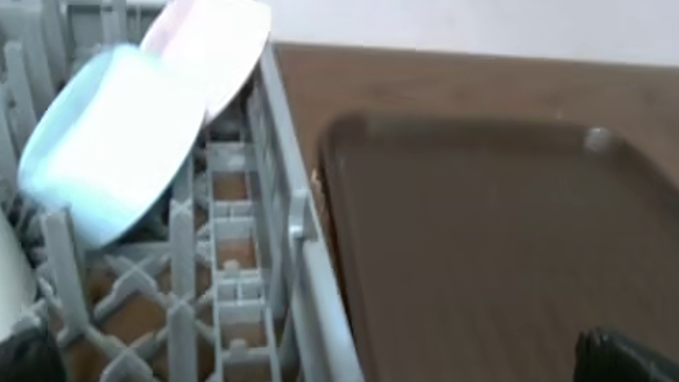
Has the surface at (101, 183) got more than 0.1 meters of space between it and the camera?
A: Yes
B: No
A

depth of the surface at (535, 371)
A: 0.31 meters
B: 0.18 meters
A

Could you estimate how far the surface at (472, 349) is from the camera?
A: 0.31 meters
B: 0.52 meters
A

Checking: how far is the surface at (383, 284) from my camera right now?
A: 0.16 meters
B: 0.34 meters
B

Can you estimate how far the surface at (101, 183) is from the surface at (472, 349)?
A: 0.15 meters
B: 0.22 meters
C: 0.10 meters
B

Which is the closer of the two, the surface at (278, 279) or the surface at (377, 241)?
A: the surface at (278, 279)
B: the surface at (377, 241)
A

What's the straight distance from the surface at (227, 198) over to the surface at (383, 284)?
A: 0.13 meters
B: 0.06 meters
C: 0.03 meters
A

